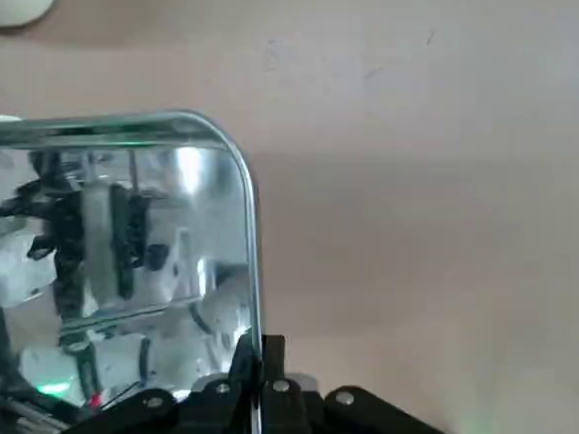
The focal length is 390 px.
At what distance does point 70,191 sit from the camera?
0.171 m

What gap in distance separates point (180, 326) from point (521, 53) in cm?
53.9

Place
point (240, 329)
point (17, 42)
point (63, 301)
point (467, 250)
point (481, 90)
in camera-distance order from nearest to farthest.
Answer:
1. point (240, 329)
2. point (63, 301)
3. point (17, 42)
4. point (481, 90)
5. point (467, 250)

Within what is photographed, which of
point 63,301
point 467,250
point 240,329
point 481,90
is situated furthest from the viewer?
point 467,250

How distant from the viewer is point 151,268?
16.6 cm

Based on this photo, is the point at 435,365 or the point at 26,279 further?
the point at 435,365

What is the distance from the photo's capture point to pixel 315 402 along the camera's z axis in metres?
0.108

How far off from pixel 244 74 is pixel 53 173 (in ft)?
0.924

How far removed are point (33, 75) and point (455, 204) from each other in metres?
0.502

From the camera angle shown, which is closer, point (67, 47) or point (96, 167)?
point (96, 167)

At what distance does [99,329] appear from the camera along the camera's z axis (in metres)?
0.180

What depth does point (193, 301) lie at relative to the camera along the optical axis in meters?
0.161

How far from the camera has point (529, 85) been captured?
1.652 feet

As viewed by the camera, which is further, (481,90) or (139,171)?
(481,90)

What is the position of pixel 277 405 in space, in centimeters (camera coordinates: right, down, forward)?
(-0.3, 4.8, 9.8)

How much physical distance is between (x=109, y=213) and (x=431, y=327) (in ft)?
1.621

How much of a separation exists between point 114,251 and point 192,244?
41 mm

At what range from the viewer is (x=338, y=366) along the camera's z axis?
1.698 feet

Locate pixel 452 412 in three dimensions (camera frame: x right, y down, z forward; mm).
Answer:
(249, 299, 587)

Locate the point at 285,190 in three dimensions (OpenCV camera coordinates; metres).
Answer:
(-0.005, -0.031, 0.448)

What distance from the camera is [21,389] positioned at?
20.5 centimetres

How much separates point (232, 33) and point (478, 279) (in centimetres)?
45.6

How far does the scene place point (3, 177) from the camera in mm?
178
